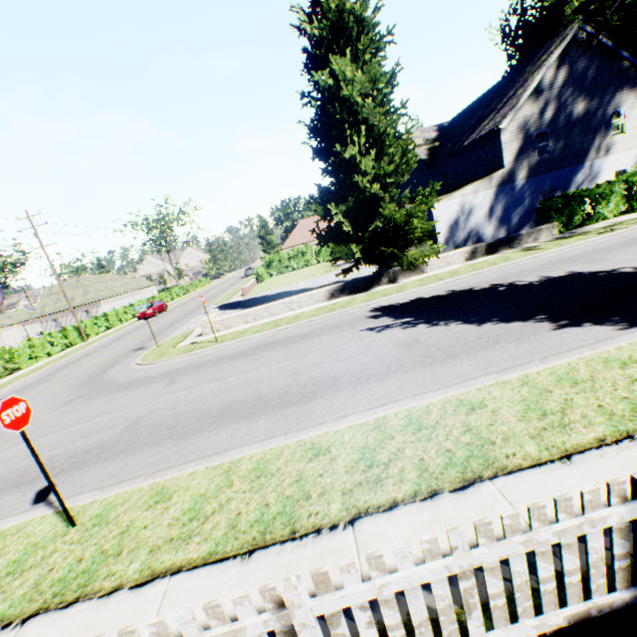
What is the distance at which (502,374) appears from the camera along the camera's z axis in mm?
6211

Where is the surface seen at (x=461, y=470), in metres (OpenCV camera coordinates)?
(1.85, 1.97, 4.13)

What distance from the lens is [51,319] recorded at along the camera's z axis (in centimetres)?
4950

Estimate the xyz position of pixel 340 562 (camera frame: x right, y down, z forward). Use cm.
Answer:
(15, 166, 216)

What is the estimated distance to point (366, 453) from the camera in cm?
492

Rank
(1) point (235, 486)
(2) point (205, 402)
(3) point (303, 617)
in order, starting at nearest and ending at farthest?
(3) point (303, 617)
(1) point (235, 486)
(2) point (205, 402)

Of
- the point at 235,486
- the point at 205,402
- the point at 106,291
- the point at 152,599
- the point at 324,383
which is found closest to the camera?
the point at 152,599

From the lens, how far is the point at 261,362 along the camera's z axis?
1073 centimetres

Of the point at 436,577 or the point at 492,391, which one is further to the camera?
the point at 492,391

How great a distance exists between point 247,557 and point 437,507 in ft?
7.60

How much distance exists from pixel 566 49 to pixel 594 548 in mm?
27325

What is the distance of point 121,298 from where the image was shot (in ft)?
181

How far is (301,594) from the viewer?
6.76ft

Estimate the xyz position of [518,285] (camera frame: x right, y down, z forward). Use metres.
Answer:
(7.11, -1.19, 11.34)

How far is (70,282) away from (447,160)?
193ft

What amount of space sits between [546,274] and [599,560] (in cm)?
1177

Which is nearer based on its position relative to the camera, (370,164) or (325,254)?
(370,164)

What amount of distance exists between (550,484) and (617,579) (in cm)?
129

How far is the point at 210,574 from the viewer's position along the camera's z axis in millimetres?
3680

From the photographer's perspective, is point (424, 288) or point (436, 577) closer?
point (436, 577)

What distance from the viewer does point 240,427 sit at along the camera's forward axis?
22.9ft

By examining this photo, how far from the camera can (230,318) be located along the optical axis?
17.1 m

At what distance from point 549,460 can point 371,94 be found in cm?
1624
